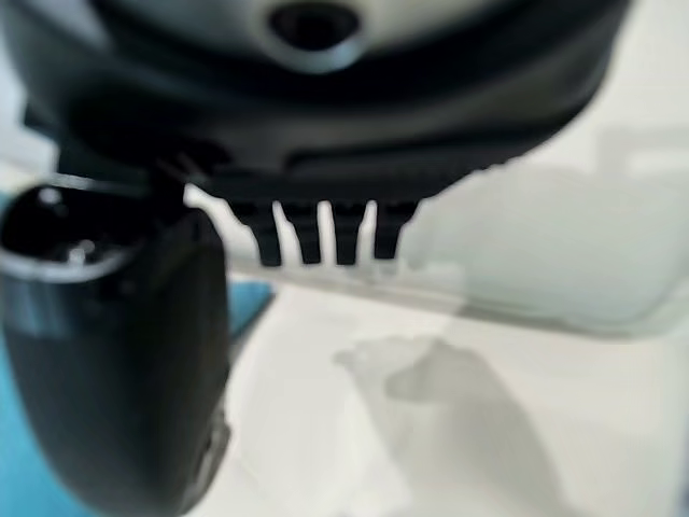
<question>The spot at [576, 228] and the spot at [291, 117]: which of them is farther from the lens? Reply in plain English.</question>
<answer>For the spot at [576, 228] versus the spot at [291, 117], the deeper object is the spot at [576, 228].</answer>
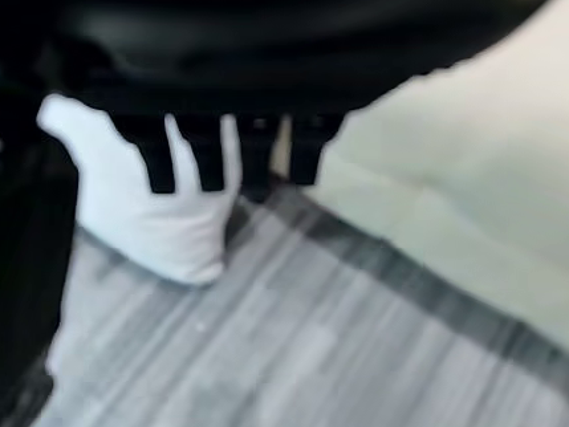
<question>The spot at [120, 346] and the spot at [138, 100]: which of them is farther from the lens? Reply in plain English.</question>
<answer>For the spot at [120, 346] versus the spot at [138, 100], the deeper object is the spot at [120, 346].</answer>
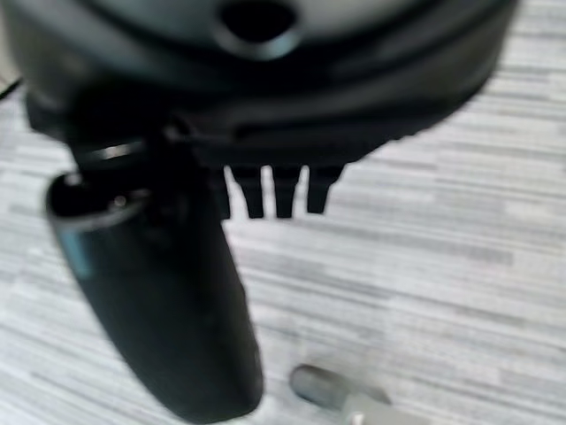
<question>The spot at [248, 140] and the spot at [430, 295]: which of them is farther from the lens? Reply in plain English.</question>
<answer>For the spot at [248, 140] versus the spot at [430, 295], the deeper object is the spot at [430, 295].</answer>
